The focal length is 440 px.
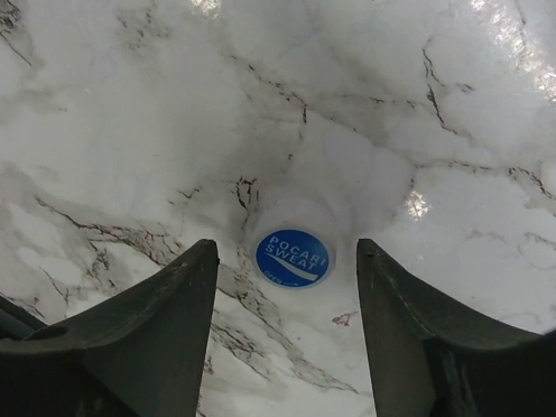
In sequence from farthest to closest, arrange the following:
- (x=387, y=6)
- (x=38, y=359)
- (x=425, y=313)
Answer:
(x=387, y=6)
(x=425, y=313)
(x=38, y=359)

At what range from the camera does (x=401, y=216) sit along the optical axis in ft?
0.496

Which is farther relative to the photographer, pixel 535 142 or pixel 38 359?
pixel 535 142

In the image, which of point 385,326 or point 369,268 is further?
point 369,268

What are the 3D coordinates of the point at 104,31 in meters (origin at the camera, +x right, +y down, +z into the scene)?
(-0.051, -0.052, 0.130)

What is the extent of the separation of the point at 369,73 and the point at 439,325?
0.078m

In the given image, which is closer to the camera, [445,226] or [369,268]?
[369,268]

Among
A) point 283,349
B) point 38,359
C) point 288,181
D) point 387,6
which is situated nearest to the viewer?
point 38,359

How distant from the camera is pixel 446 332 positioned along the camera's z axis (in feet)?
0.232

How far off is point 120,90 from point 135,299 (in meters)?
0.074

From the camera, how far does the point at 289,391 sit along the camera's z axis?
0.698 feet

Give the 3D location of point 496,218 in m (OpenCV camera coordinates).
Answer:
(0.075, 0.003, 0.146)

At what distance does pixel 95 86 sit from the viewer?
140 mm

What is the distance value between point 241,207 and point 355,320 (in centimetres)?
6.8

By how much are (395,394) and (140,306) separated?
54 millimetres

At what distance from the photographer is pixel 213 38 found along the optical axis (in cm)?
12.7

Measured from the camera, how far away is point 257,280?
0.177 m

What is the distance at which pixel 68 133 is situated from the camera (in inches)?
5.95

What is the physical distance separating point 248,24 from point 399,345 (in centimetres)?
9.4

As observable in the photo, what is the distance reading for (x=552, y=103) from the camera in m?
0.123

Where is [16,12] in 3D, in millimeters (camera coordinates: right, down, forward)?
(-77, -58, 131)

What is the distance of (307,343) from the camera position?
0.193 m

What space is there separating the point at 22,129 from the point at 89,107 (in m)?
0.027
